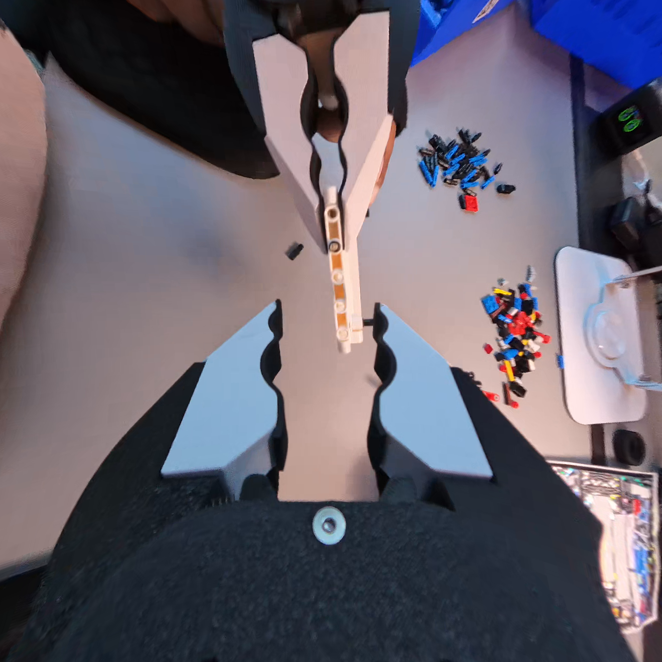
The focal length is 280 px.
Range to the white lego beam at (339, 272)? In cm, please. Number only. 14.8
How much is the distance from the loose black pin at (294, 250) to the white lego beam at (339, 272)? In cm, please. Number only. 10.5
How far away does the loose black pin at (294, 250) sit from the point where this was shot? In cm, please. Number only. 23.9
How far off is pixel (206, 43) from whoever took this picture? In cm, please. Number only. 21.6
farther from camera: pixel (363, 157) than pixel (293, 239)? no
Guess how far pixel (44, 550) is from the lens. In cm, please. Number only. 16.7
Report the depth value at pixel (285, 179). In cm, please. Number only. 14.5
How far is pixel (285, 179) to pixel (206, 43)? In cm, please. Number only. 17.7
